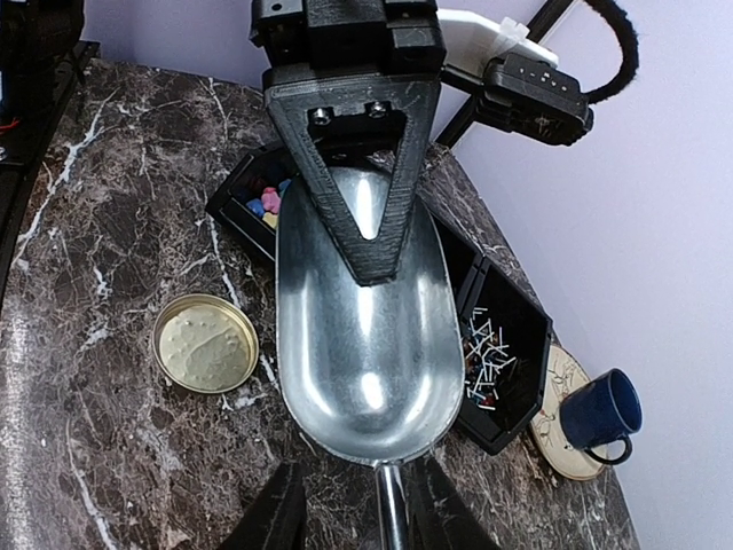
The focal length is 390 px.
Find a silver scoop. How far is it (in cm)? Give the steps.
Location: (370, 355)
Edges: (280, 365), (463, 363)
Size in the image = sqrt((463 - 280)**2 + (365 - 363)**2) = 183 px
Actual size ~ 5.9 cm
Depth = focal length * actual size / size in the image = 390 * 5.9 / 183 = 12.6 cm
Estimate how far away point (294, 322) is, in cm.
12.7
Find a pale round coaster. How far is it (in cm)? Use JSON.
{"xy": [566, 375], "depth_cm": 50.5}
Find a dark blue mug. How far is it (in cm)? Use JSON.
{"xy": [601, 413], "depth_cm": 38.7}
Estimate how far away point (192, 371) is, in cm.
27.4
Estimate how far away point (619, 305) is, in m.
0.520
